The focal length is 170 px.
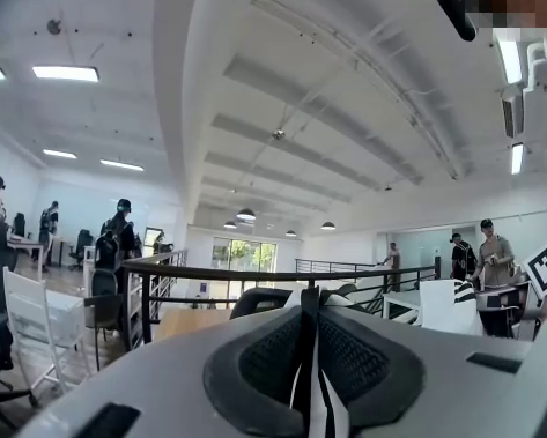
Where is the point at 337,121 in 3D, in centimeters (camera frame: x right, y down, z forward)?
(111.7, -182.4, 284.7)

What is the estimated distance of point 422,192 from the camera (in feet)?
13.614

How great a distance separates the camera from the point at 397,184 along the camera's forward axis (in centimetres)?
459.8

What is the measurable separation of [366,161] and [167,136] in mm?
4387

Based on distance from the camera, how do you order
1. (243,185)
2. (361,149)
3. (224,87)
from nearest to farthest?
(224,87), (361,149), (243,185)

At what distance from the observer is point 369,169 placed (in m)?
4.470

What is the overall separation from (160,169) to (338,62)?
215.86 inches

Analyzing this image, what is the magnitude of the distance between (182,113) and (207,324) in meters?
1.546

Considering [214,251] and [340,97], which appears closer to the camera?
[340,97]

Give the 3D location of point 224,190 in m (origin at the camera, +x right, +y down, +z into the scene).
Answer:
(-1.825, -1.071, 6.544)

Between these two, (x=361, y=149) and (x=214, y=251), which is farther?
(x=214, y=251)

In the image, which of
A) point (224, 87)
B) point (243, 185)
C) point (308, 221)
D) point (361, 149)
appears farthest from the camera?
point (308, 221)

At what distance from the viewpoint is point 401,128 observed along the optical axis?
2596 mm

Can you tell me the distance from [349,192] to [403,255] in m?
3.048

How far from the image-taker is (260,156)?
4.719 meters

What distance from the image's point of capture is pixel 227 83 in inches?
99.00

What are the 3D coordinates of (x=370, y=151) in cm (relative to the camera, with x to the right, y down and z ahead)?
(206.6, -149.7, 328.6)

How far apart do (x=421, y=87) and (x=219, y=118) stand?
371.8 centimetres

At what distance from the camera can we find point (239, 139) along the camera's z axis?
4.021 metres

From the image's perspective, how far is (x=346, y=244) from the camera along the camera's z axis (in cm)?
604.8

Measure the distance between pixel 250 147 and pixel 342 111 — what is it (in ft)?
8.068

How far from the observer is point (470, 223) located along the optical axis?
284.7 centimetres

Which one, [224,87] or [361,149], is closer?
[224,87]
